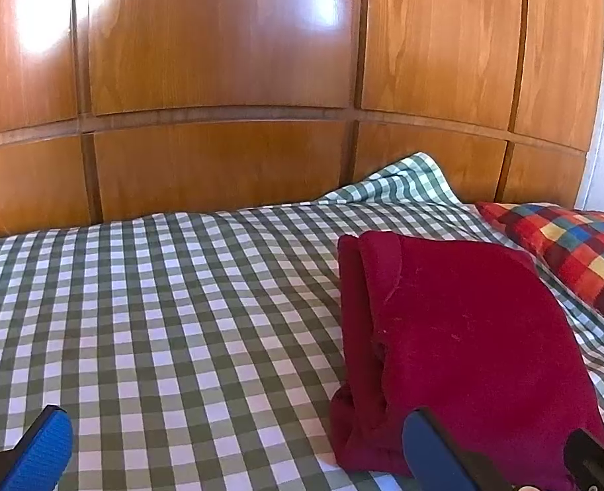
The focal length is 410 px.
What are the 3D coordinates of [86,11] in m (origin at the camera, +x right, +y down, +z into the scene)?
(-0.253, -0.309, 0.403)

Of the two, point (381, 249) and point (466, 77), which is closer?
point (381, 249)

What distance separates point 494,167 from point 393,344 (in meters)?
0.646

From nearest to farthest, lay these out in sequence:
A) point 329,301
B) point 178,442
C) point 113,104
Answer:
point 178,442 → point 329,301 → point 113,104

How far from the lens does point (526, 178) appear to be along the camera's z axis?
0.801m

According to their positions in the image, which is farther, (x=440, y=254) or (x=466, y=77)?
(x=466, y=77)

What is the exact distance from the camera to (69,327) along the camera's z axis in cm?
30.6

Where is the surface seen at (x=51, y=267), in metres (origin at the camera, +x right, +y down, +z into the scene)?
(-0.268, 0.018, 0.381)

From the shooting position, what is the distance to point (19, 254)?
1.299 feet

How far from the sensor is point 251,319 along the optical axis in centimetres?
34.8

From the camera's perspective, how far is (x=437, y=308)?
11.44 inches

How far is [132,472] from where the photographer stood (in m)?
0.202

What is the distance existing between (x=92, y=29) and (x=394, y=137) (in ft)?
1.568

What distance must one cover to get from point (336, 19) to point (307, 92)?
0.122m

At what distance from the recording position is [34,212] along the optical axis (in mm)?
481

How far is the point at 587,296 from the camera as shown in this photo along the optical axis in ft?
1.381

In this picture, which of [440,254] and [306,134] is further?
[306,134]

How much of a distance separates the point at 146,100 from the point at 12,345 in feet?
1.158

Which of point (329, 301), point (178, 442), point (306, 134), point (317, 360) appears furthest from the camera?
point (306, 134)

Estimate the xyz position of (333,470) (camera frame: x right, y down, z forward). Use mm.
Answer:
(23, 137, 225)

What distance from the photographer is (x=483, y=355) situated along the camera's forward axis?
257 millimetres

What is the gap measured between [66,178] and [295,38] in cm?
37.1

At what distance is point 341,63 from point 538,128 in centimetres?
49.0
